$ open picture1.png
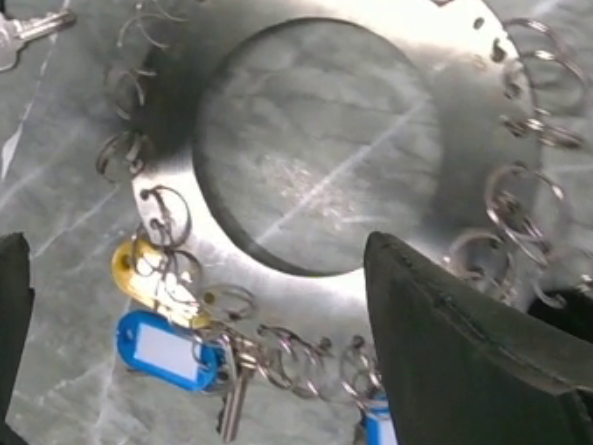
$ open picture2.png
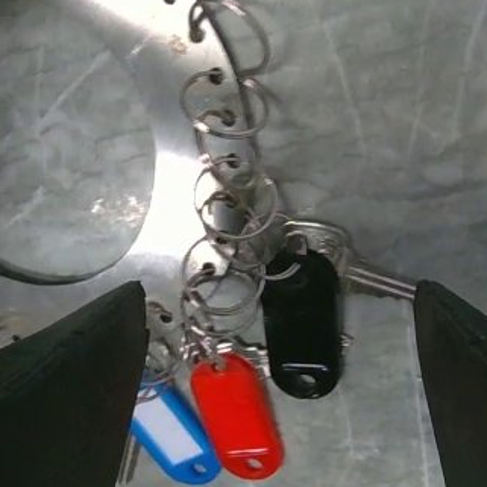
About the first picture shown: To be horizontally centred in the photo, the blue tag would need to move right.
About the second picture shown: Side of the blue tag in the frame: left.
